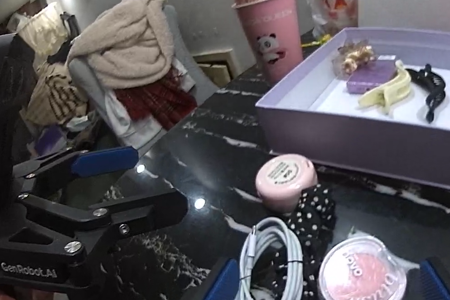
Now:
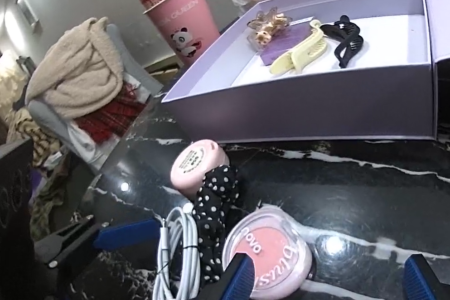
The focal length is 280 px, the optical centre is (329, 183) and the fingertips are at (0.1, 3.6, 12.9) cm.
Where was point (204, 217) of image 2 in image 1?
[304, 233]
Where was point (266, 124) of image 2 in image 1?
[359, 155]
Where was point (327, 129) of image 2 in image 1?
[418, 174]
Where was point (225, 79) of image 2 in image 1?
[310, 96]
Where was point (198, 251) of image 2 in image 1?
[302, 267]
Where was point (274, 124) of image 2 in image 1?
[367, 157]
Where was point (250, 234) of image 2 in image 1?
[350, 257]
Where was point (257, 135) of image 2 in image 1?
[347, 163]
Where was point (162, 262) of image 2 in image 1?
[245, 268]
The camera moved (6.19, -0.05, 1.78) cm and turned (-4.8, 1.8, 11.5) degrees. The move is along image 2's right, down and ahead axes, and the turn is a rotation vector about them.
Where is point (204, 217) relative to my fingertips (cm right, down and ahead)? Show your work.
Same point in image 1: (304, 233)
Lens distortion: too large to triangulate
Depth ≈ 16.1 cm
Right of the camera ≈ -7.8 cm
Down from the camera ≈ 2.1 cm
Offset = (right, down, depth) - fingertips = (-7.8, 2.1, 16.1) - (0.1, 3.6, 12.9) = (-7.9, -1.5, 3.2) cm
Between the fingers? no
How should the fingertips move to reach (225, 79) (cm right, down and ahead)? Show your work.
Same point in image 1: (310, 96)
Lens distortion: too large to triangulate
Depth ≈ 28.3 cm
Right of the camera ≈ -11.8 cm
Down from the camera ≈ -11.7 cm
Offset = (right, down, depth) - fingertips = (-11.8, -11.7, 28.3) - (0.1, 3.6, 12.9) = (-11.9, -15.3, 15.4) cm
Between the fingers? no
